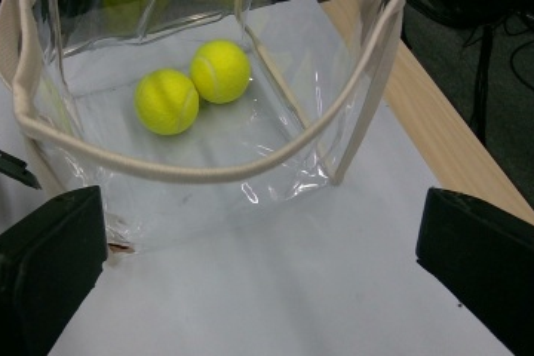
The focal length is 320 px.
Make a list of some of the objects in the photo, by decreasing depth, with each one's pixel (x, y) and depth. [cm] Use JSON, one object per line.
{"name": "yellow tennis ball", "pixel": [220, 70], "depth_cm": 33.1}
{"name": "yellow tennis ball", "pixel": [165, 101], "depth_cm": 31.0}

